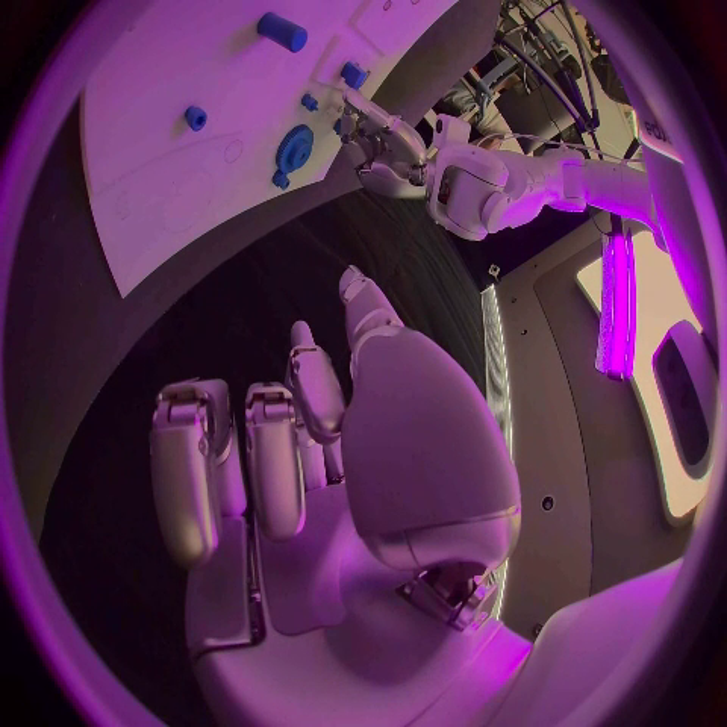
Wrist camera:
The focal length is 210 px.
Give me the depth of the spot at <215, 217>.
Approximately 0.189 m.
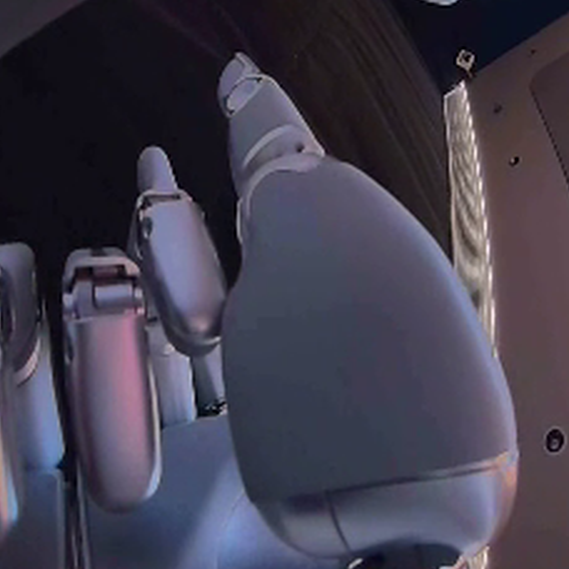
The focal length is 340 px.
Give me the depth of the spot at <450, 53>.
Approximately 2.303 m.
